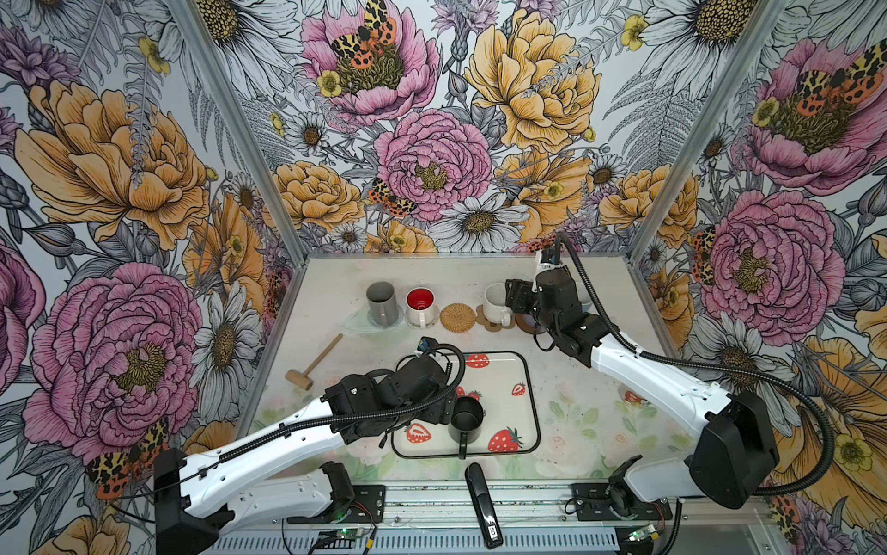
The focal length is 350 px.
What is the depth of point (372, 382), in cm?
52.9
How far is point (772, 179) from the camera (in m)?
0.749
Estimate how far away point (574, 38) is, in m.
0.801
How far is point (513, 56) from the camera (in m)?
0.826
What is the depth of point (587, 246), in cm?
127.6
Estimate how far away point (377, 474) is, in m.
0.795
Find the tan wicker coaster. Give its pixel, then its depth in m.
(458, 318), 1.071 m
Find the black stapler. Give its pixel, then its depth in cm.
(489, 523), 69.5 cm
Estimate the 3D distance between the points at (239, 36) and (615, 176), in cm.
102.9
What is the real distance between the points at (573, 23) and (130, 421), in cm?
117.8
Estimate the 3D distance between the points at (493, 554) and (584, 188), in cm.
97.9
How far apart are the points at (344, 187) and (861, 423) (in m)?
1.252
